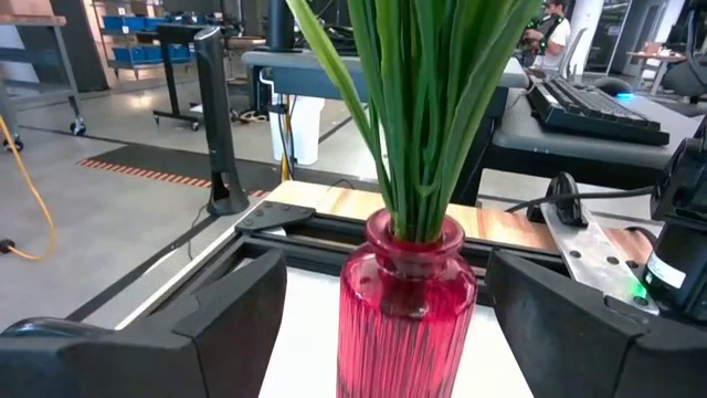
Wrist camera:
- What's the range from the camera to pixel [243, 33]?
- 14.5 ft or so.
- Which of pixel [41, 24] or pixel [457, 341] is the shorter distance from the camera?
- pixel [457, 341]
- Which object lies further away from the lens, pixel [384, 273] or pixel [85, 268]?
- Farther: pixel [85, 268]
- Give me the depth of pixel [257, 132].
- Close to 11.4 ft.
